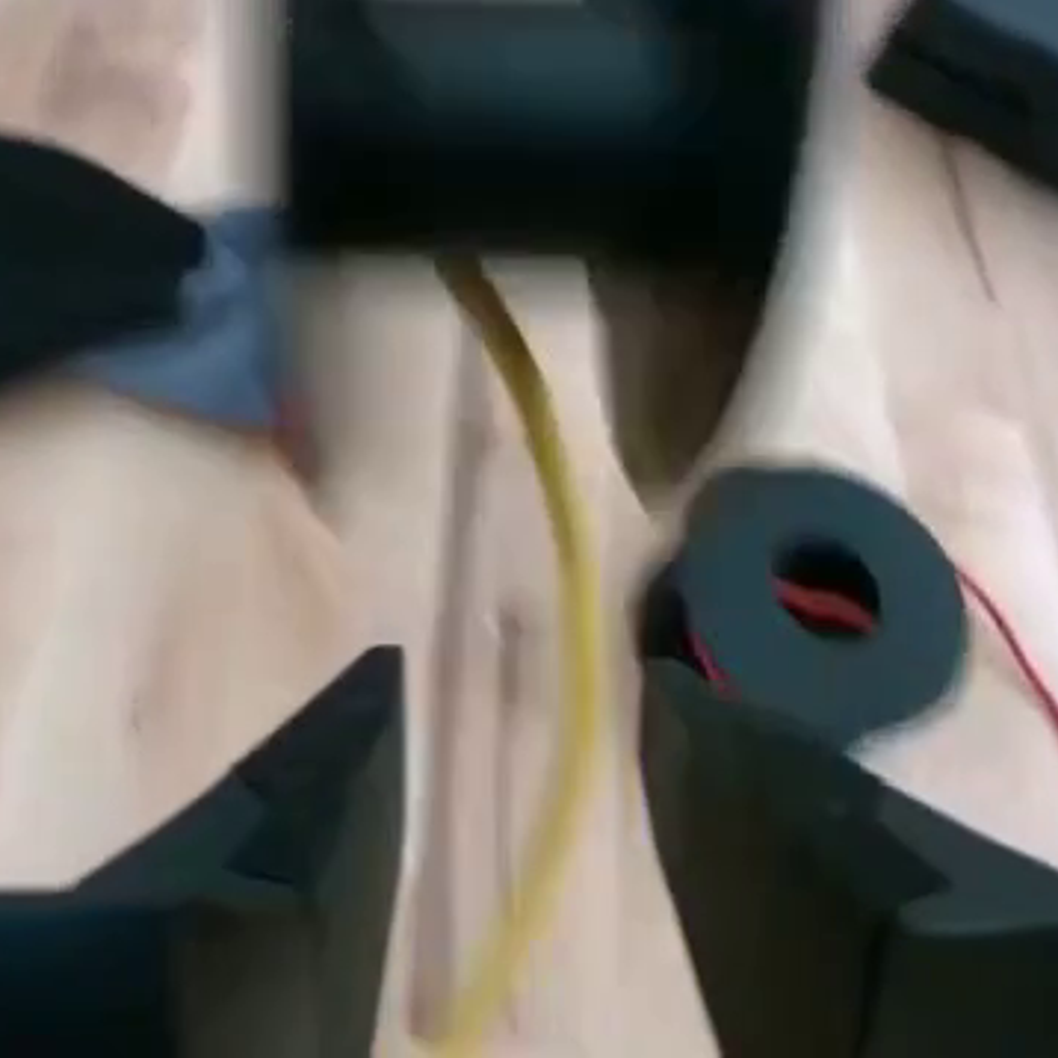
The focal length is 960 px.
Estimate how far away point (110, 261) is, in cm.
24.2
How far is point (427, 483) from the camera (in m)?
0.245
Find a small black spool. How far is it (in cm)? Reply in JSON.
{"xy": [793, 524], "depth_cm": 21.6}
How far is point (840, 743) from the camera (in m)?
0.194
